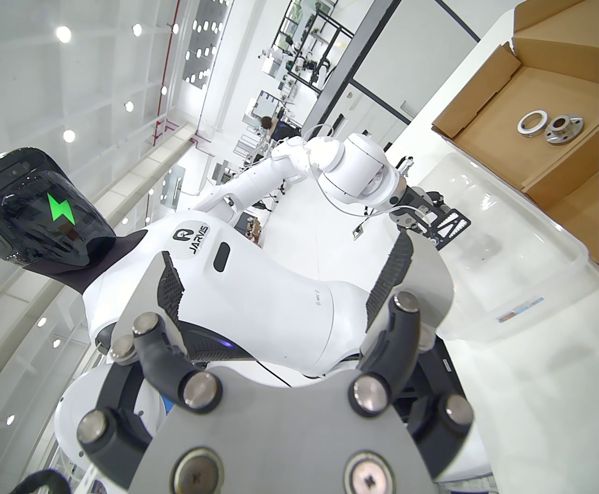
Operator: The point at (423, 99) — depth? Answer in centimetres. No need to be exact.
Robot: ~86 cm
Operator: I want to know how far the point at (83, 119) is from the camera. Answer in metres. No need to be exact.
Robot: ~3.18 m
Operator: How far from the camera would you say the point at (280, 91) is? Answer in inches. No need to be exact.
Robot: ~156 in
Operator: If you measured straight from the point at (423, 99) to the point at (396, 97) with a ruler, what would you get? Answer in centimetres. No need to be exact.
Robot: ~11 cm
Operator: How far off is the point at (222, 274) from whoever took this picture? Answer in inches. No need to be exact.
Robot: ~15 in
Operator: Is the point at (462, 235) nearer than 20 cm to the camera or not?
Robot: nope
